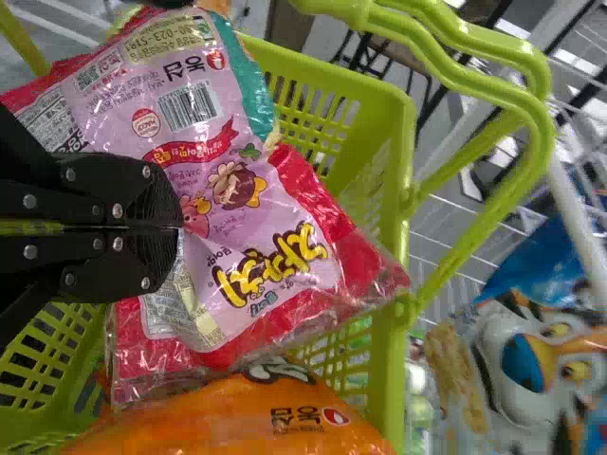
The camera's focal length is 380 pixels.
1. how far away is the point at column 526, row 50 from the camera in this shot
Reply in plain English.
From where the picture was taken, the point at column 526, row 50 is about 12.0 cm away.
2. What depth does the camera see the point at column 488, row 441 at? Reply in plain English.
The z-distance from the camera to the point at column 488, row 441 is 34.8 cm.
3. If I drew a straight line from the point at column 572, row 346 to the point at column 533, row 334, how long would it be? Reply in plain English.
The point at column 533, row 334 lies at a distance from the point at column 572, row 346 of about 3.4 cm.
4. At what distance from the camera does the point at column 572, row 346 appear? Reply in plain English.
The picture puts the point at column 572, row 346 at a depth of 32.4 cm.
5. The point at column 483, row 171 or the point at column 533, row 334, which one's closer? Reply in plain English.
Of the point at column 533, row 334 and the point at column 483, row 171, the one in front from the camera's view is the point at column 533, row 334.
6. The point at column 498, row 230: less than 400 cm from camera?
yes
